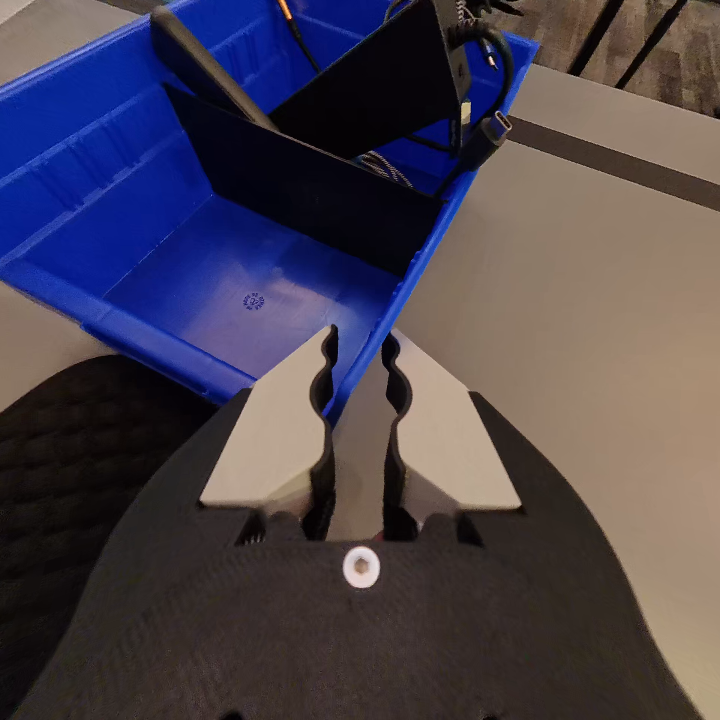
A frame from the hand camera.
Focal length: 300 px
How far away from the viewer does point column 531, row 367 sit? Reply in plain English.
I'd say 0.222 meters.
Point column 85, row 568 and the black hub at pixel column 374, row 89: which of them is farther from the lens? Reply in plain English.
the black hub at pixel column 374, row 89
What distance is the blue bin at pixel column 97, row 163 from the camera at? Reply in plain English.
About 0.181 meters.
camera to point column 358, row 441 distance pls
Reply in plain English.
Maybe 0.191 meters.
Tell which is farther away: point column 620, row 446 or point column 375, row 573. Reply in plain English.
Point column 620, row 446 lies farther out.
